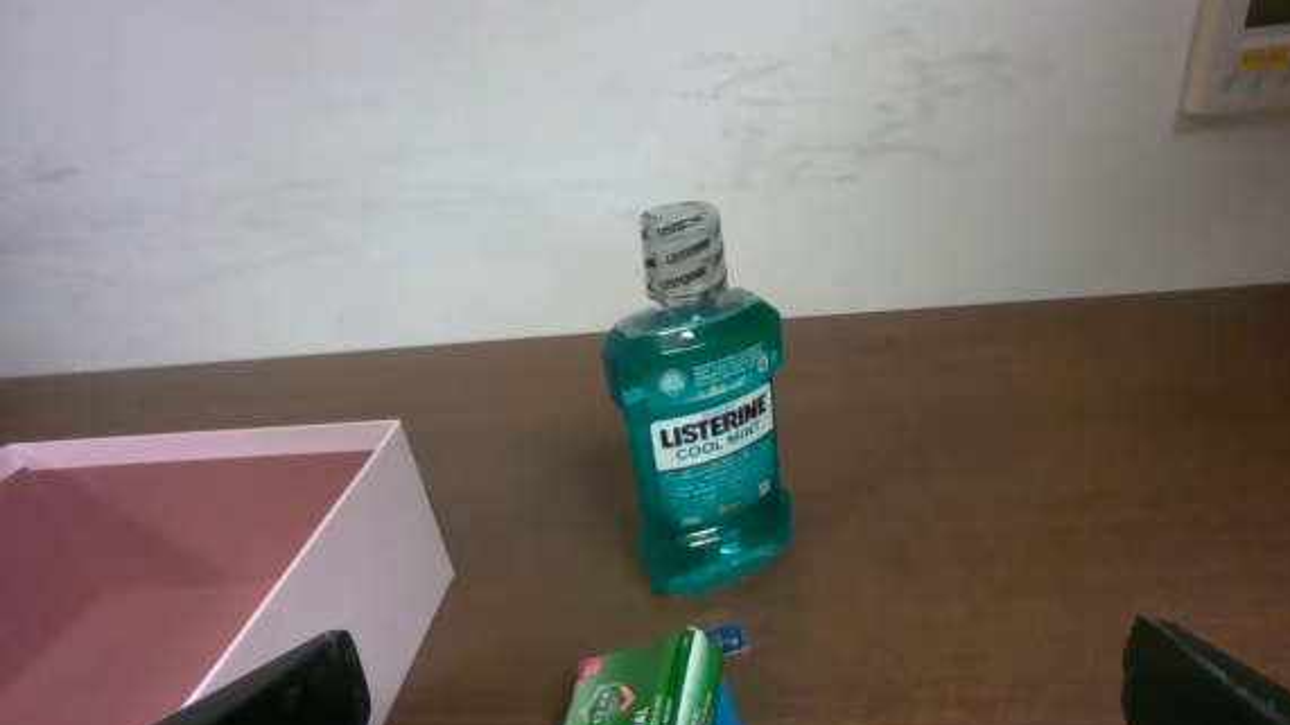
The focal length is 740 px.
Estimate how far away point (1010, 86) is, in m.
0.535
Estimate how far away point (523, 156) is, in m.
0.566
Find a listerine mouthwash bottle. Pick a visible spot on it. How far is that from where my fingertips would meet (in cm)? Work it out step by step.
Where the fingertips would meet: at (714, 670), depth ≈ 9.5 cm
Listerine mouthwash bottle: at (694, 348), depth ≈ 28.9 cm
Ahead = object depth - fingertip depth = 28.9 - 9.5 = 19.4 cm
Right of the fingertips ≈ -0.8 cm
Down from the fingertips ≈ -5.6 cm
Straight-line distance = √(ahead² + right² + down²) = √(19.4² + (-0.8)² + (-5.6)²) = 20.2 cm
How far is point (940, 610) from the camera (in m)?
0.325
